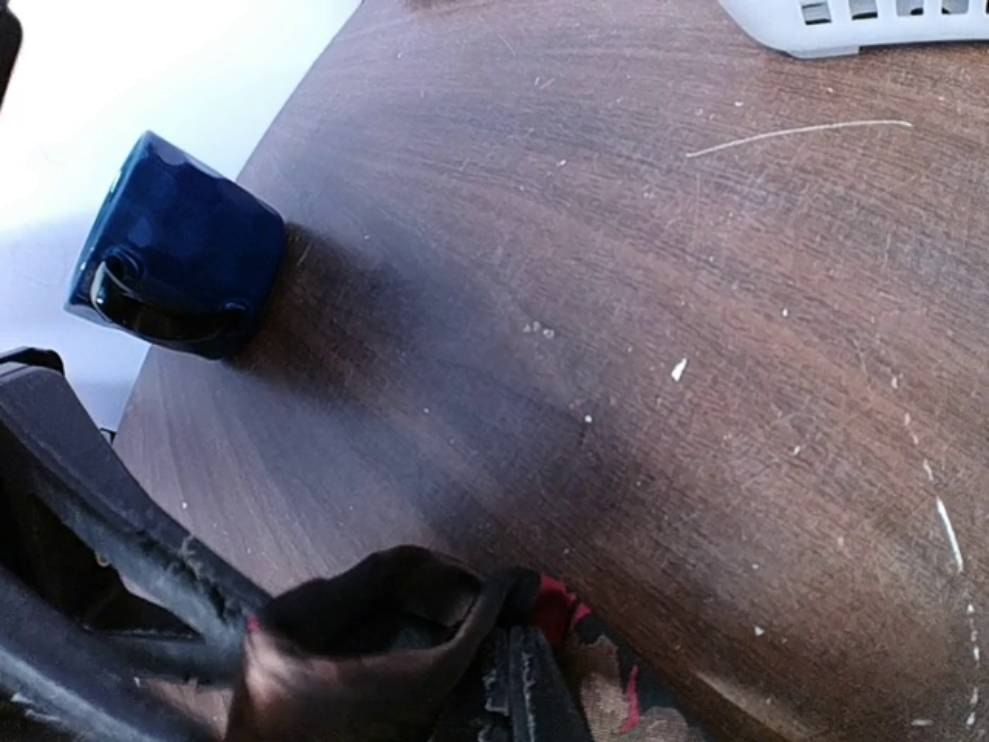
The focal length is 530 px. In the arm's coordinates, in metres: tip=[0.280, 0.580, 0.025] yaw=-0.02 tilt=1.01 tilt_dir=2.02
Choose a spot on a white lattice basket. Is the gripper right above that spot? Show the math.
White lattice basket: at (798, 27)
Spot straight below the gripper: (510, 649)
Error right in the image: about 0.090 m
Error up in the image: about 0.111 m
Image right, in the arm's axes = (cos(yaw), sin(yaw)) = (cos(-0.02), sin(-0.02)) = (1.000, -0.020)
Image up, in the arm's axes = (-sin(yaw), cos(yaw)) = (0.020, 1.000)
Move = error right * image right + error up * image up = 0.090 * (1.000, -0.020) + 0.111 * (0.020, 1.000) = (0.092, 0.109) m
New position = tip + move = (0.280, 0.580) + (0.092, 0.109) = (0.372, 0.689) m
Distance to move = sqrt(0.092^2 + 0.109^2) = 0.143 m
Lined up (within 0.02 m)? 0.143 >= 0.02, so no
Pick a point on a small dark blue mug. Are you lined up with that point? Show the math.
Small dark blue mug: at (180, 262)
Spot straight below the gripper: (510, 649)
Error right in the image: about -0.124 m
Error up in the image: about 0.128 m
Image right, in the arm's axes = (cos(yaw), sin(yaw)) = (cos(-0.02), sin(-0.02)) = (1.000, -0.020)
Image up, in the arm's axes = (-sin(yaw), cos(yaw)) = (0.020, 1.000)
Move = error right * image right + error up * image up = -0.124 * (1.000, -0.020) + 0.128 * (0.020, 1.000) = (-0.121, 0.130) m
New position = tip + move = (0.280, 0.580) + (-0.121, 0.130) = (0.159, 0.710) m
Distance to move = sqrt((-0.121)^2 + 0.130^2) = 0.178 m
Lined up (within 0.02 m)? 0.178 >= 0.02, so no
